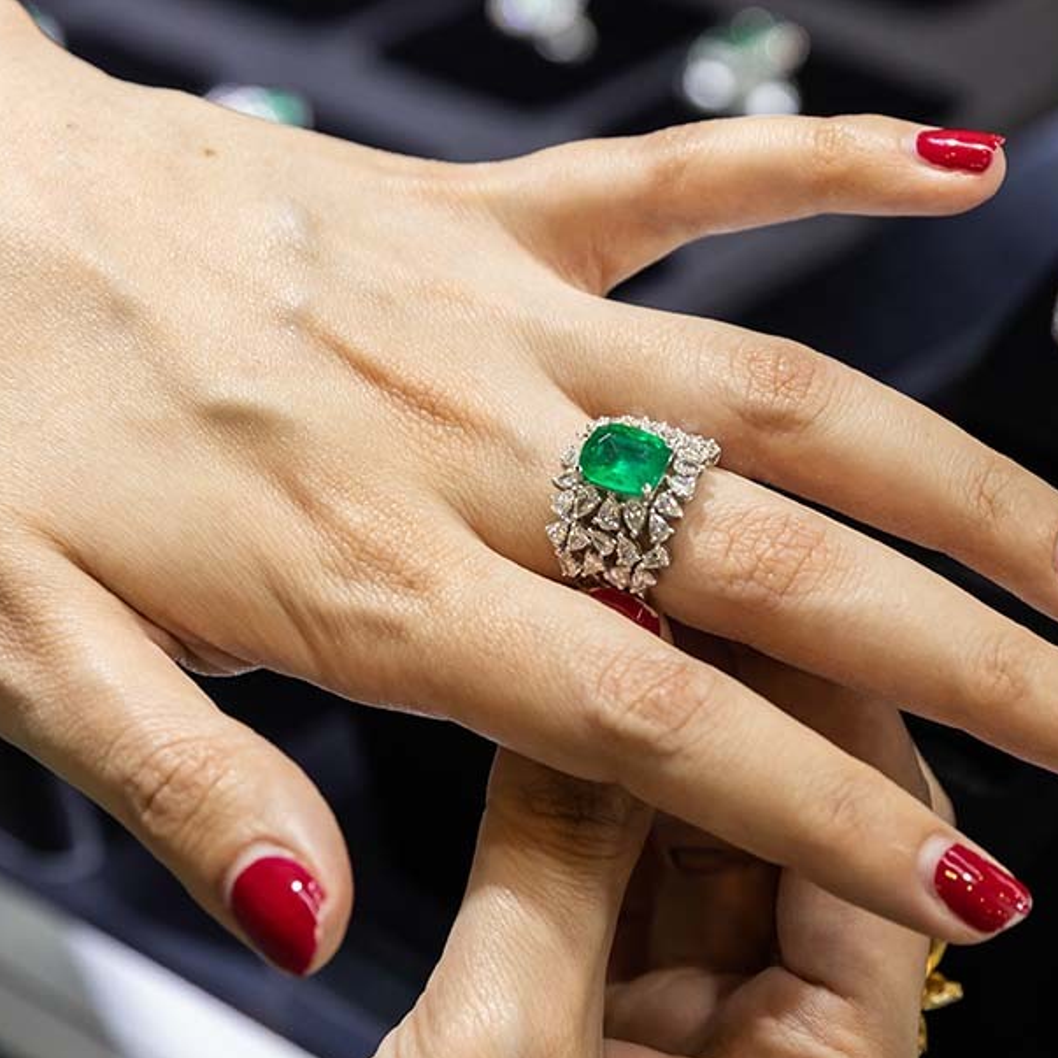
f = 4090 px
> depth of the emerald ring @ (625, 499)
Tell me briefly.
From where the picture was taken, the emerald ring @ (625, 499) is about 45.8 cm away.
